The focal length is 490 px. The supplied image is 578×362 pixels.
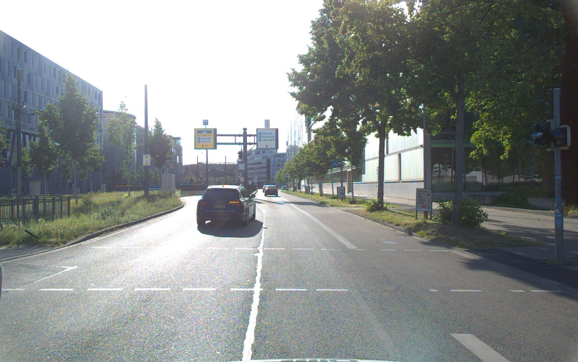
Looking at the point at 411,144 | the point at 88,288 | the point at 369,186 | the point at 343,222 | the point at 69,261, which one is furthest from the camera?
the point at 369,186

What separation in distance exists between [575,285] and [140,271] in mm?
7550

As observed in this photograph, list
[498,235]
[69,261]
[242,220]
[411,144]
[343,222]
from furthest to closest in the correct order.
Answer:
[411,144] > [343,222] > [242,220] > [498,235] > [69,261]

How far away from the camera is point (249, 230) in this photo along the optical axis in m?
16.6

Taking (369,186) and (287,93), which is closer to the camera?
(287,93)

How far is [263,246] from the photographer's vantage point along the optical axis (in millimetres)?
12871

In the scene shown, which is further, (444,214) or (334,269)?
(444,214)

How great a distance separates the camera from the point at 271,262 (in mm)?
10023

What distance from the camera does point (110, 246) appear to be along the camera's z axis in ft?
39.9

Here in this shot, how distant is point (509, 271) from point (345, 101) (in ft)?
44.0

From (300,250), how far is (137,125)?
2718cm

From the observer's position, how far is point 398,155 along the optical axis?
135 ft

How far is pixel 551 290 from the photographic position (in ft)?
25.3

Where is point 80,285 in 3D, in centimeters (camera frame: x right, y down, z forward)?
(-326, 156, 743)

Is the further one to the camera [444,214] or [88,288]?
[444,214]

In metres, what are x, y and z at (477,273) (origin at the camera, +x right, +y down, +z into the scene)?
(3.48, 1.71, 9.21)

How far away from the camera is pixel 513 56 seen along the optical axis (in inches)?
602

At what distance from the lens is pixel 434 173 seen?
39.5 m

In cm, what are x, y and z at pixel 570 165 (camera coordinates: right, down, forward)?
(1225, -54, 2155)

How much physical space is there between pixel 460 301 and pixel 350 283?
177cm

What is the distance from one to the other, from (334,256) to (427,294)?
3.93 meters

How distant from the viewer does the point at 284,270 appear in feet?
29.7

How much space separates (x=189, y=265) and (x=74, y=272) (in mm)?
2083
